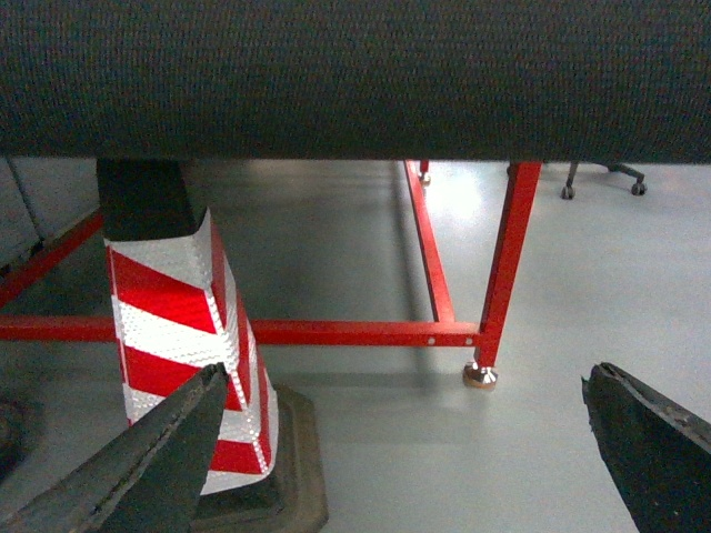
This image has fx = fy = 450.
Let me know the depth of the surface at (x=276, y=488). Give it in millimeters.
The depth is 707 mm.
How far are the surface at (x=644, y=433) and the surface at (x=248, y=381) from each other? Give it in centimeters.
My estimate is 61.8 cm.
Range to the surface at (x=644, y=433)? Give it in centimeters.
Roughly 8.1 cm from the viewpoint.
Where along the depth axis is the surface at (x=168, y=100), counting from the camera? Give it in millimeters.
135 mm, roughly.
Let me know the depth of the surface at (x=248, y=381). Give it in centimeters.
64.5 cm, roughly.
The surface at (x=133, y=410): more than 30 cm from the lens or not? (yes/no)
Yes
